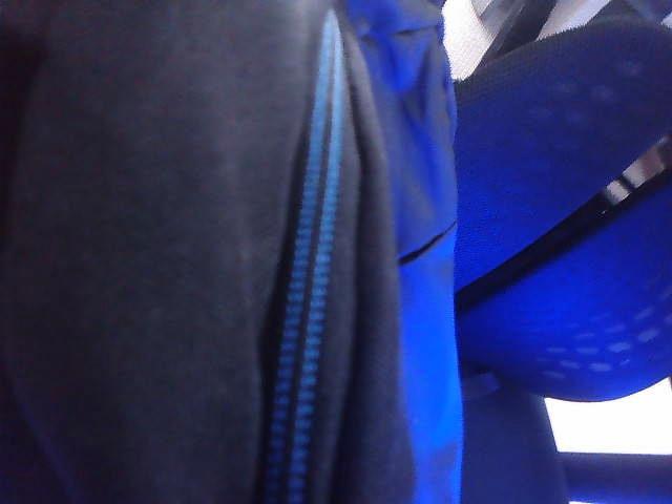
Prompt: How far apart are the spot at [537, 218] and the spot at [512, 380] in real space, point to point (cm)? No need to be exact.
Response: Approximately 26 cm.

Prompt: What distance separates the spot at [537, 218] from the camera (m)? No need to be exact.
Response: 0.41 m from the camera.

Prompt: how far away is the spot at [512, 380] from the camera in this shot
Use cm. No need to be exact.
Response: I'd estimate 59 cm.

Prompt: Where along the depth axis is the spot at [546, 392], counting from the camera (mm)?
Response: Looks like 582 mm.

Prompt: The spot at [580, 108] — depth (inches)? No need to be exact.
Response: Somewhere near 13 in.

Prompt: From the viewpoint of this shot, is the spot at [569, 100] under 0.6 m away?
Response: yep

